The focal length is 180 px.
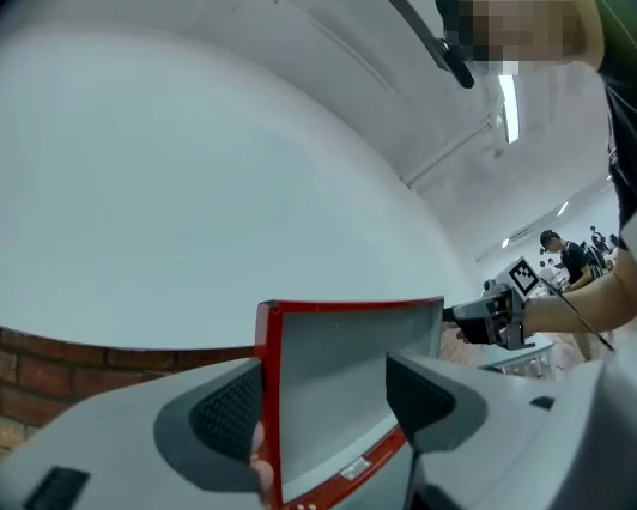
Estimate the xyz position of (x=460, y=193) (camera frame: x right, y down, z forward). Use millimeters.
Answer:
(2539, -1155, 2670)

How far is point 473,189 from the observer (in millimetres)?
2618

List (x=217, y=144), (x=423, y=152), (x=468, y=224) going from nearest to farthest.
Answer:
(x=217, y=144) < (x=423, y=152) < (x=468, y=224)

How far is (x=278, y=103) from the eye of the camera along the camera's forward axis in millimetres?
720

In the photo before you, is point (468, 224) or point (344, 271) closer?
point (344, 271)

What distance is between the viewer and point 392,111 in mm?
1438

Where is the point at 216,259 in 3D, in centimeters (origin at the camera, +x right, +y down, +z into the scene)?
(-14.4, 0.5, 23.7)

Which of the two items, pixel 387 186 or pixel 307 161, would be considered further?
pixel 387 186

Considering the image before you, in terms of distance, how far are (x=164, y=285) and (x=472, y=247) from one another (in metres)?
3.960

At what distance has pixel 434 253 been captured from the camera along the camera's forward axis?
1.203m

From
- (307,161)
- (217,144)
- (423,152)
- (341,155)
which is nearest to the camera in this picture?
(217,144)

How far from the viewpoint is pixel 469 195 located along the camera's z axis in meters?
2.730

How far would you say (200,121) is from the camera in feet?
1.138

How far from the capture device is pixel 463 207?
2820 millimetres

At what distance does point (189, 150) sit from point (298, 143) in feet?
1.361

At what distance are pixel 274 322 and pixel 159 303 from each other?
0.176 meters

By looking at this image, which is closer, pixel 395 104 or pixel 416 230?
pixel 416 230

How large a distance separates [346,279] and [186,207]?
33.3 cm

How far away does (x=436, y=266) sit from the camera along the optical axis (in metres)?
1.070

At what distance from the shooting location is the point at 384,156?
1890 mm

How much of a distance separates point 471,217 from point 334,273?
374.8 centimetres

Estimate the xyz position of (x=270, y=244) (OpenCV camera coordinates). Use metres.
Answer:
(-0.085, -0.018, 0.310)

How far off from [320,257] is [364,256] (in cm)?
17.5
